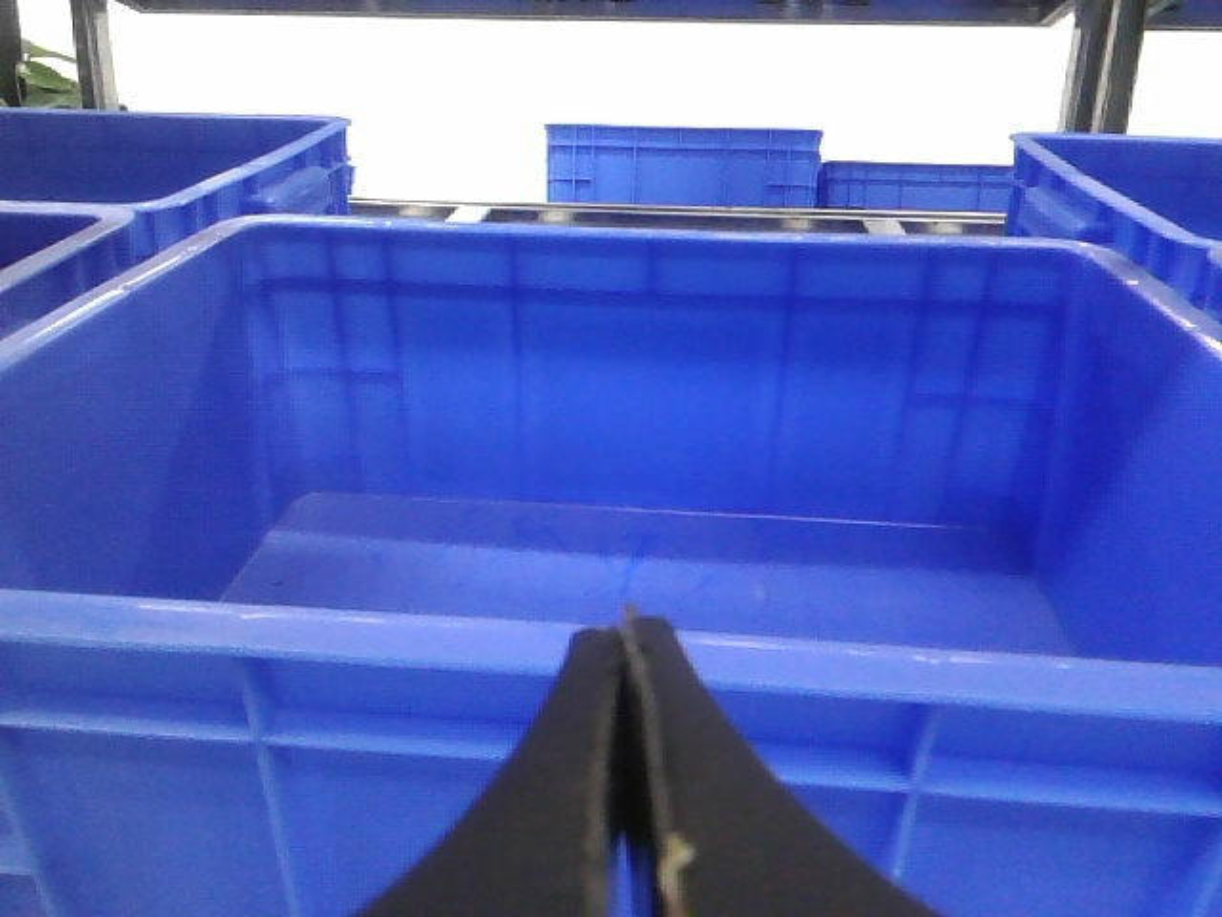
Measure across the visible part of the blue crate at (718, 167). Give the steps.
Physical span ~ 42.2 cm
Opposite edges: (548, 162), (817, 169)
Span in pixels = sqrt((817 - 548)**2 + (169 - 162)**2) = 269 px
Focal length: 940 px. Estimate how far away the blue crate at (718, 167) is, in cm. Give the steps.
Depth = focal length * physical span / span in pixels = 940 * 42.2 / 269 = 147.5 cm
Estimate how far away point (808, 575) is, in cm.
47.9
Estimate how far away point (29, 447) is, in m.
0.320
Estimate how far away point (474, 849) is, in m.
0.070
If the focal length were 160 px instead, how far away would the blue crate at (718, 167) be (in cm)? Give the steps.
Depth = focal length * physical span / span in pixels = 160 * 42.2 / 269 = 25.1 cm
